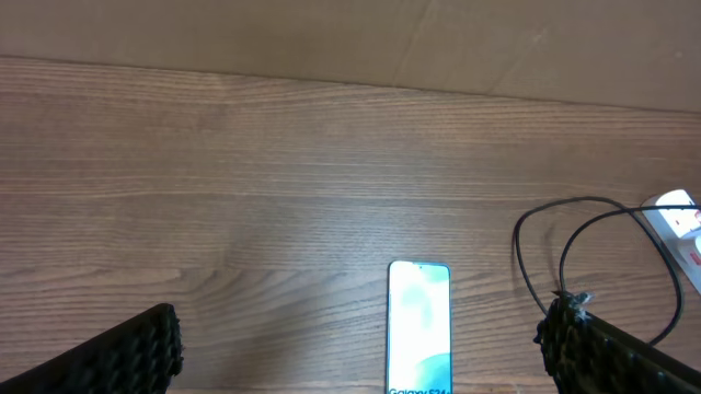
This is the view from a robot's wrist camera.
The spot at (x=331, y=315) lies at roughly 16.1 in from the camera.
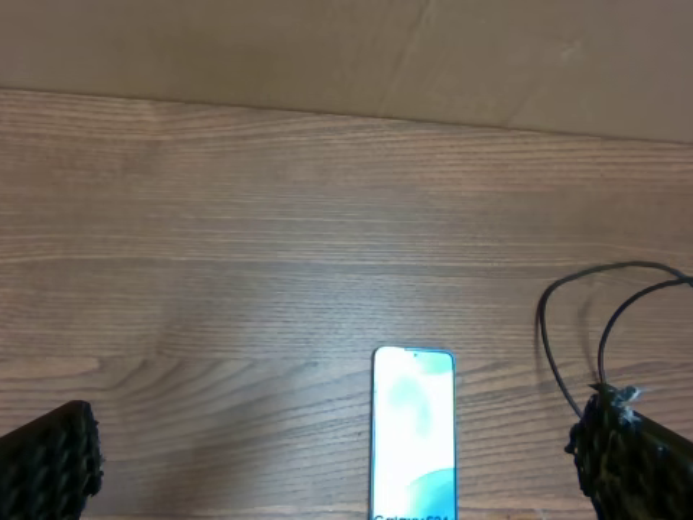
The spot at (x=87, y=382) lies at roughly 15.0 in from the camera.
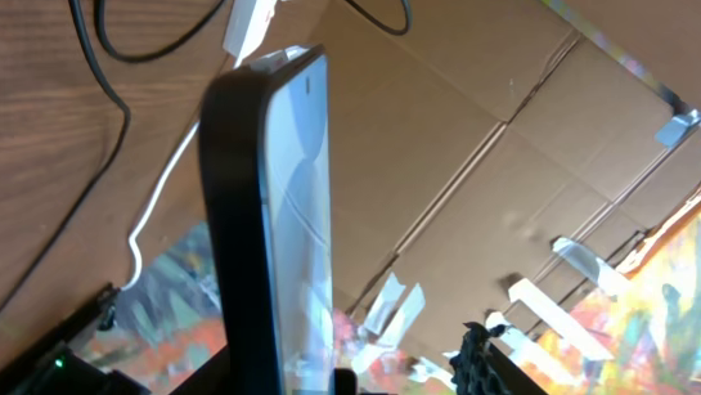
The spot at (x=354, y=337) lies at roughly 45.2 in from the camera.
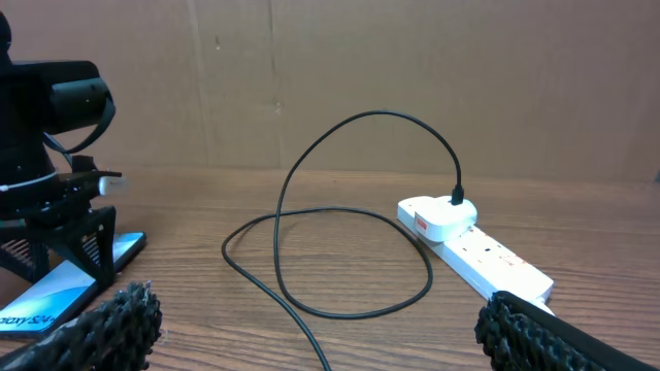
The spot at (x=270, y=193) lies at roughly 22.0 in from the camera.
